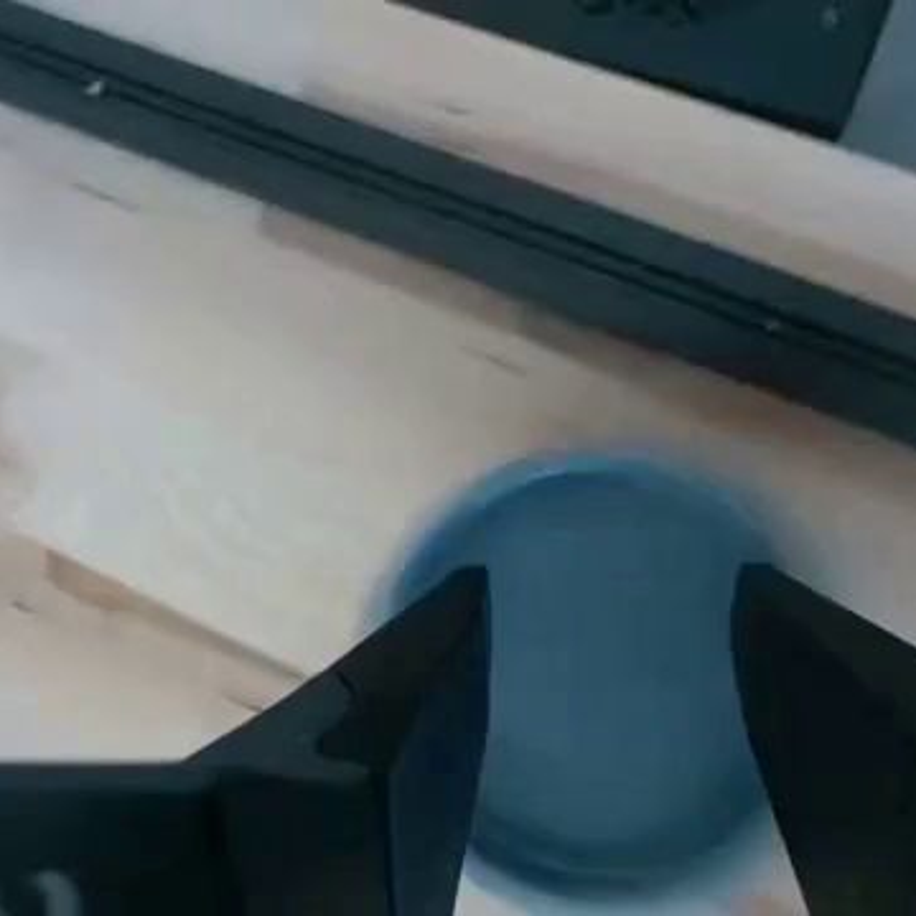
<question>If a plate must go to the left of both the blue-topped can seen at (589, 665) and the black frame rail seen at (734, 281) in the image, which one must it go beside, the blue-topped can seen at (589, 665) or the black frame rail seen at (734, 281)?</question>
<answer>the blue-topped can</answer>
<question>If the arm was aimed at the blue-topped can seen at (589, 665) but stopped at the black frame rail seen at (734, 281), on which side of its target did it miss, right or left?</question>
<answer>right</answer>
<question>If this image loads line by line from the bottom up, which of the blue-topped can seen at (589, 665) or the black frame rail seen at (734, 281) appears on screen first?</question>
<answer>the blue-topped can</answer>
